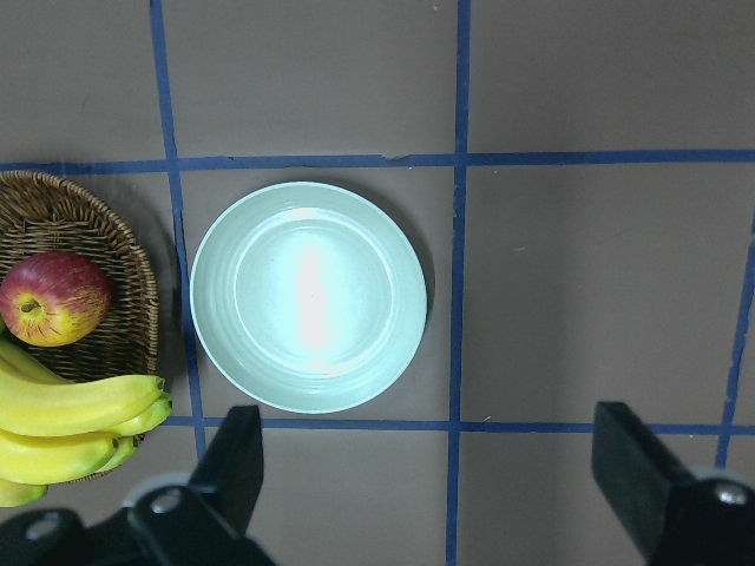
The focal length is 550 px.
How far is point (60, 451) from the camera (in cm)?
42.8
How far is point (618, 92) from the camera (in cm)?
42.5
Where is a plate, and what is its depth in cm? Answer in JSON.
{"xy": [308, 291], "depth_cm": 47.1}
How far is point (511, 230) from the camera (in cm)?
45.6
